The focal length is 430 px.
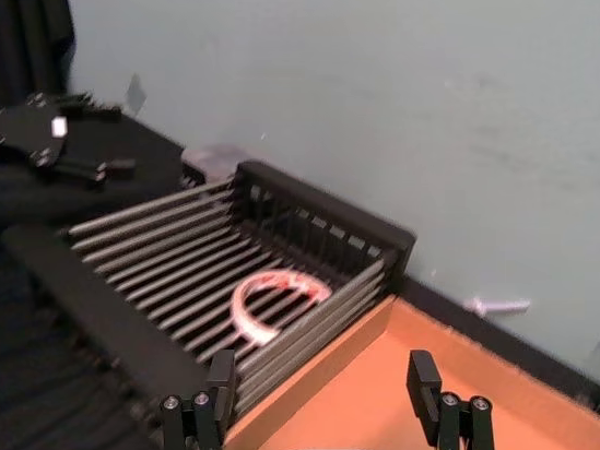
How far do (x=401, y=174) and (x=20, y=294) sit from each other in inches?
15.53

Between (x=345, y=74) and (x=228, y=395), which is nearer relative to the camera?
(x=228, y=395)

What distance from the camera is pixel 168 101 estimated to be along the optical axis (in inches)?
30.78

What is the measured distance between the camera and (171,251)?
44.9 cm

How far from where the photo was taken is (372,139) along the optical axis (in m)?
0.496

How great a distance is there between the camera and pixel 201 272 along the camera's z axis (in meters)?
0.436

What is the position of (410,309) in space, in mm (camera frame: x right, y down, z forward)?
(98, 76, 380)

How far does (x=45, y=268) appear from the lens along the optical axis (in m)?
0.286

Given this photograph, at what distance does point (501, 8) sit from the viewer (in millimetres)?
367

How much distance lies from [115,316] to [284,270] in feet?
0.725

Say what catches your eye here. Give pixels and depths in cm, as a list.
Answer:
- white tape (280,299): 41.3 cm
- brown box (392,393): 34.0 cm
- black box (327,212): 42.3 cm

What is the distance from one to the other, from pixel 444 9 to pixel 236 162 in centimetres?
32.0

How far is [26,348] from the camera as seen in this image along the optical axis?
33.3 cm

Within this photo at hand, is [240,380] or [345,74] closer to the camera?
[240,380]

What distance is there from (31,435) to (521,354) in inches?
15.91

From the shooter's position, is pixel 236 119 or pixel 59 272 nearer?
pixel 59 272

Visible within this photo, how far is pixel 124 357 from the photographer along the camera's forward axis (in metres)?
0.229

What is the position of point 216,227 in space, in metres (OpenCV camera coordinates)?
(-0.095, 0.003, 0.494)
